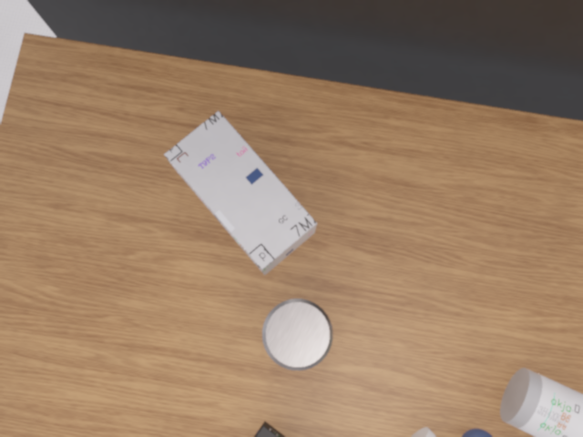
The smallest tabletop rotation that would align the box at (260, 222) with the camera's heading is 41°.
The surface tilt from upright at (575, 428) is 78°.
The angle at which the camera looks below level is 80°.
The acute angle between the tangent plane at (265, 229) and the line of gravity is 90°.
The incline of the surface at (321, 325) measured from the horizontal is 0°.
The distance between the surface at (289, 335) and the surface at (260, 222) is 13.3 cm.
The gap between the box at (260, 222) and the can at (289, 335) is 4.3 cm.
